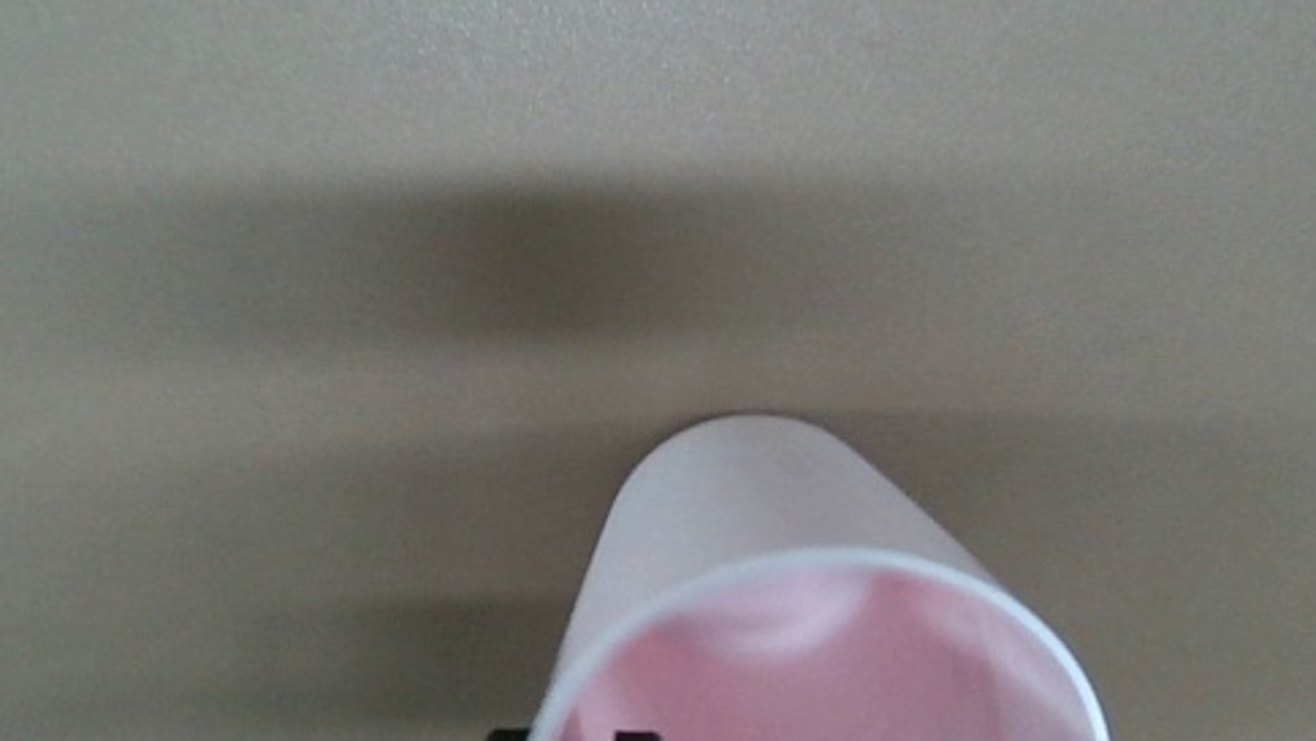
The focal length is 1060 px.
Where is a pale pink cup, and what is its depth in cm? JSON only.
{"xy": [866, 715], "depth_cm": 18.2}
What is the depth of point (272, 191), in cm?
18.8
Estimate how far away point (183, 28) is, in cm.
17.9
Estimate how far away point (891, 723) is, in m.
0.177
